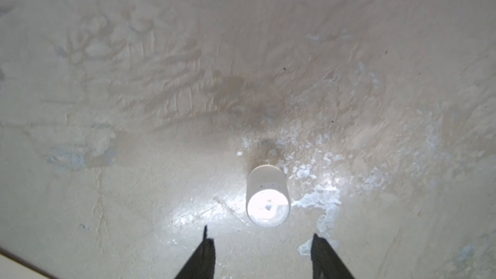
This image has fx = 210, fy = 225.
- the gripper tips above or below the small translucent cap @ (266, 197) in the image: Below.
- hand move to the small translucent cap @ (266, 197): Right 0.2 cm, then up 0.8 cm, then forward 2.4 cm.
